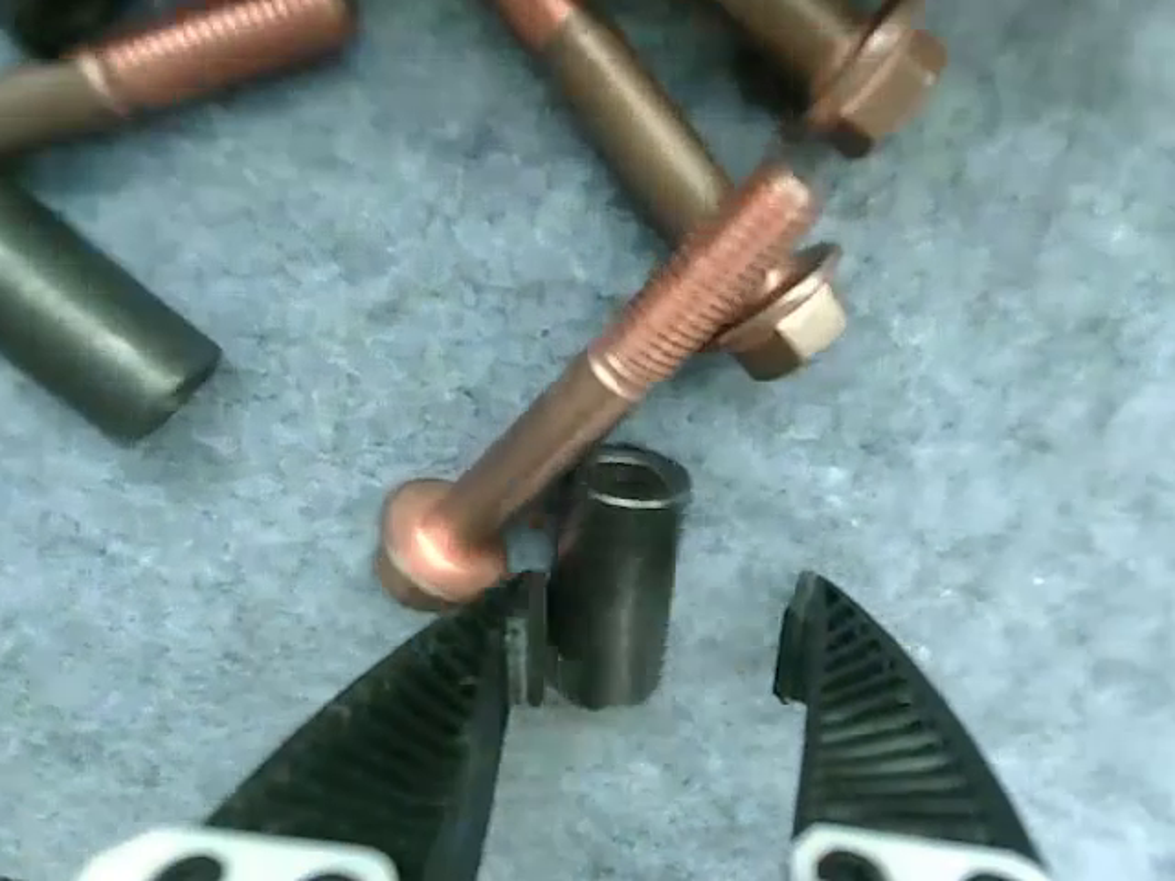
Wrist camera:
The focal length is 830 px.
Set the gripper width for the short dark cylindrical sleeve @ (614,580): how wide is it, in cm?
1.7 centimeters
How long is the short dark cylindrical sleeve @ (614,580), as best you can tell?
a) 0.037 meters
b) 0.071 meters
a)
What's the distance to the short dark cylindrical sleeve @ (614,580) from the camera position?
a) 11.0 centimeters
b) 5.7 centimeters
a)
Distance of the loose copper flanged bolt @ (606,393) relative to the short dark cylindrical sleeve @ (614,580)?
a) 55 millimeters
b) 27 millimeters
b)
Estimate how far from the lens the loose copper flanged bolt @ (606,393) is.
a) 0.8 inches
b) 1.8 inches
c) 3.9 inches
c)
